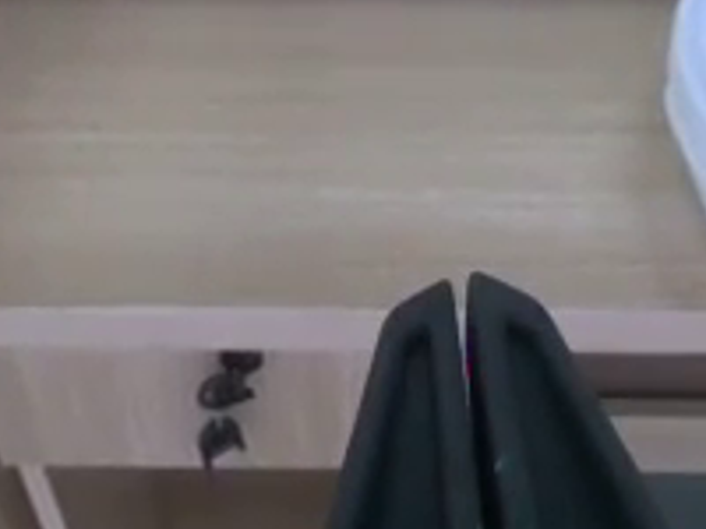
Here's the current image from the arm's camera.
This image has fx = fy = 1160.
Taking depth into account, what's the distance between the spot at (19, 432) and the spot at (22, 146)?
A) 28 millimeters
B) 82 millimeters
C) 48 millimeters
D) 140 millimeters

D

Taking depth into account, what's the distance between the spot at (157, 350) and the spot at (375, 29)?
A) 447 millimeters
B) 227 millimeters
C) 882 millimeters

B

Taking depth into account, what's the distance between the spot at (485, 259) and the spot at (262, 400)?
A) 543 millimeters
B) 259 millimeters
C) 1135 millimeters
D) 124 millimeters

D

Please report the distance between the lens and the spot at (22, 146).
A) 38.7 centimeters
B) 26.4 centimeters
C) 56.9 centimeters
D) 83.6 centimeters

C

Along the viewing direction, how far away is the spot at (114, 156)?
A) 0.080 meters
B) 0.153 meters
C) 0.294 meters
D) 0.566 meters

D

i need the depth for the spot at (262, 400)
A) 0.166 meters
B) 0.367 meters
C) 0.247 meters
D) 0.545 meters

D

